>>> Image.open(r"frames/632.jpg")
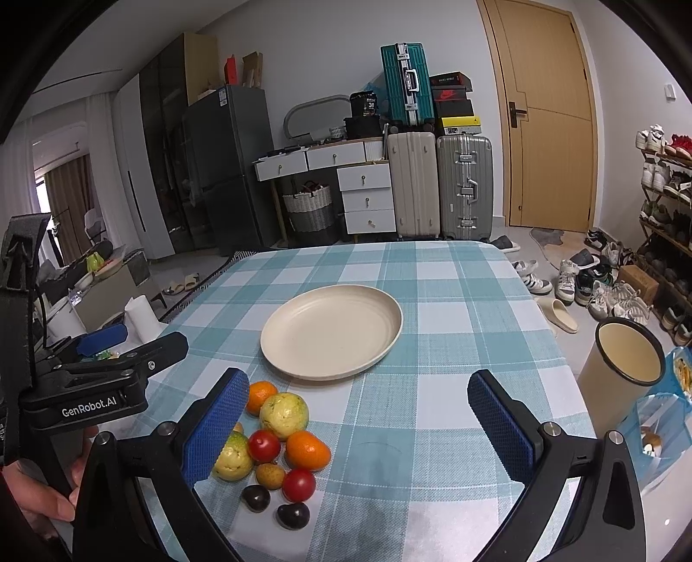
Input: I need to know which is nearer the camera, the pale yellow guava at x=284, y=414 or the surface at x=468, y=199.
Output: pale yellow guava at x=284, y=414
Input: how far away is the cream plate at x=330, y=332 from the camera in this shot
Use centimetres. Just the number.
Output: 35.7
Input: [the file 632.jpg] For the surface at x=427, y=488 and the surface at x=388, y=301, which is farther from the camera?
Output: surface at x=388, y=301
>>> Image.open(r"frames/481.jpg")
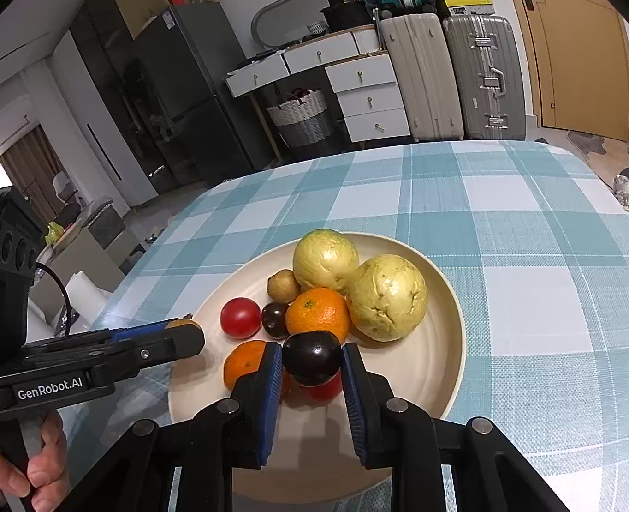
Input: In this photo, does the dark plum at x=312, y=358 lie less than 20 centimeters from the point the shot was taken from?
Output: yes
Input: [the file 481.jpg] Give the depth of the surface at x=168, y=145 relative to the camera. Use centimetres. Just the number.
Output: 199.8
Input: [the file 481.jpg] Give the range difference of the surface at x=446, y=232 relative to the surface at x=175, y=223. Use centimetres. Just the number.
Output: -25.8
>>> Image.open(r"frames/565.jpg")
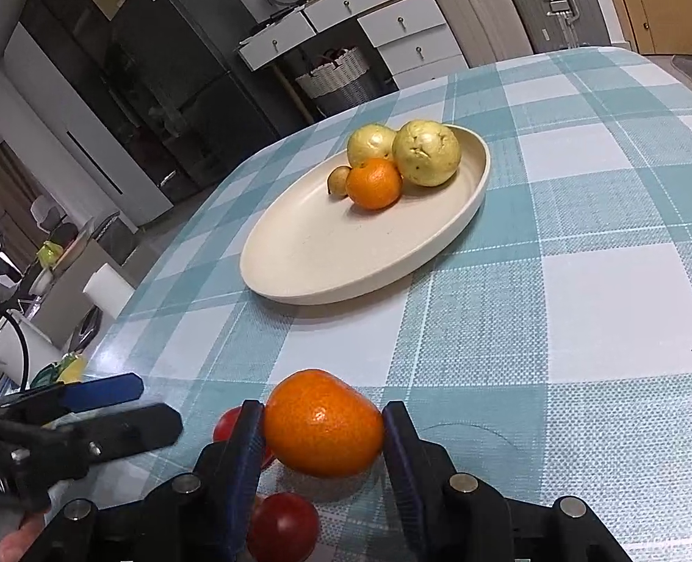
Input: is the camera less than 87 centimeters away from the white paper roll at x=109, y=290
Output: yes
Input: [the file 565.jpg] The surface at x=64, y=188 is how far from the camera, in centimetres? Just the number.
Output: 245.6
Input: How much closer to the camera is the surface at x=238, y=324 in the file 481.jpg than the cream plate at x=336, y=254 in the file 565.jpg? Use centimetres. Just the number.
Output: 6.8
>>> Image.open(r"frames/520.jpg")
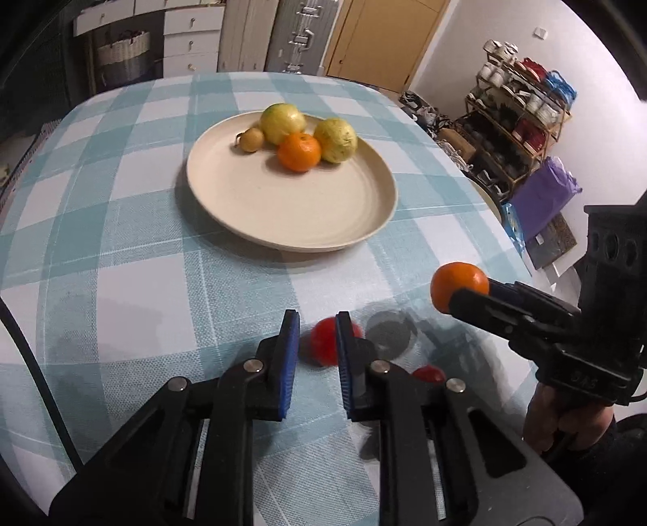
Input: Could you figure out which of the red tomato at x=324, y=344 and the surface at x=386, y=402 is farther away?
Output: red tomato at x=324, y=344
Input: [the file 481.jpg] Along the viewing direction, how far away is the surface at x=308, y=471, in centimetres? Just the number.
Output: 11.3
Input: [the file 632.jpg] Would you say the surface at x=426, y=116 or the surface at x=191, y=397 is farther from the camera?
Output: surface at x=426, y=116
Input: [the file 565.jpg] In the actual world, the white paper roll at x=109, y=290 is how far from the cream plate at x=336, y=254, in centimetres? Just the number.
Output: 50.7
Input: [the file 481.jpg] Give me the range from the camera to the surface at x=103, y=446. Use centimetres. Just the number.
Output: 15.8
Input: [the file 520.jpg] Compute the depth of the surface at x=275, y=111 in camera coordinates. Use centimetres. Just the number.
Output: 23.0
